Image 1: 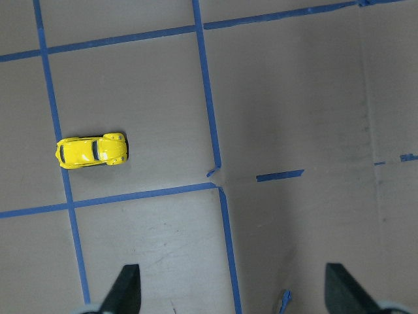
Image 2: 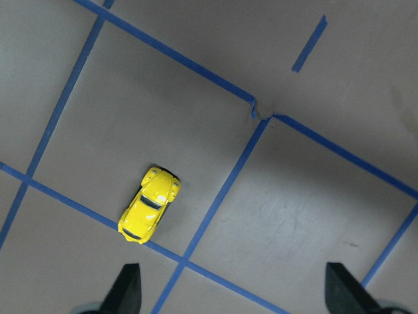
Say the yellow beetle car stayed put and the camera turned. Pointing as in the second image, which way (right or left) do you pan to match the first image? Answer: Right.
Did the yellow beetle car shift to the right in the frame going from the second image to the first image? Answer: No.
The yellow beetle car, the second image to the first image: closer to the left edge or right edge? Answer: Left edge.
